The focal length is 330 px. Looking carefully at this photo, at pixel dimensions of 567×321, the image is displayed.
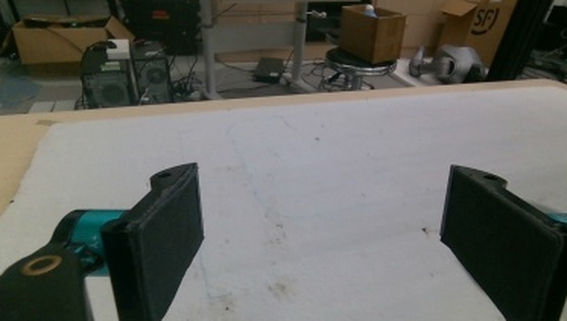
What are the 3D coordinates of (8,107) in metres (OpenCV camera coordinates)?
(-1.392, -0.269, 1.680)

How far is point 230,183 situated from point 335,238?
10.5cm

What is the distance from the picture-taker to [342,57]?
1.42 meters

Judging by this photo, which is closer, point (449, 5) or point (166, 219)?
point (166, 219)

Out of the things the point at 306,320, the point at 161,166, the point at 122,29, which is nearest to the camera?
the point at 306,320

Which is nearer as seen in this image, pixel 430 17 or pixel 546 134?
pixel 546 134

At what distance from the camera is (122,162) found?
308mm

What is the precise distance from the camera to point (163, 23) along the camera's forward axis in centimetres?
247.3

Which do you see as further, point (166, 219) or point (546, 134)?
point (546, 134)

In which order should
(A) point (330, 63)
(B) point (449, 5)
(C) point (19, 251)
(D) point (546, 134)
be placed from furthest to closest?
(B) point (449, 5) > (A) point (330, 63) > (D) point (546, 134) > (C) point (19, 251)

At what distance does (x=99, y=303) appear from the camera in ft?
0.62

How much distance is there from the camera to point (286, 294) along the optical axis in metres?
0.20

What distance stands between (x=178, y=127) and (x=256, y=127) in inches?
3.46

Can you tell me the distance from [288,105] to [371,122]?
0.11 metres

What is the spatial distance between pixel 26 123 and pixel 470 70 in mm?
2597

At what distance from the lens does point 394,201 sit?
0.940ft

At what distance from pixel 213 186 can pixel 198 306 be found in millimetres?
116

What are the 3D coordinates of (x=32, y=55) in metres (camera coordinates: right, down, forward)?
(-1.500, -0.627, 1.989)

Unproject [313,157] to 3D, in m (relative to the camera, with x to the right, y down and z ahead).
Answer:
(0.032, -0.003, 0.340)

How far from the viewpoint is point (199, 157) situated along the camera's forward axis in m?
0.33

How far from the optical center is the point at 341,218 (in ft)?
0.86

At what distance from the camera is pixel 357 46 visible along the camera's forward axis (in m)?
1.37

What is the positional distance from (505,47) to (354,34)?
0.68 metres
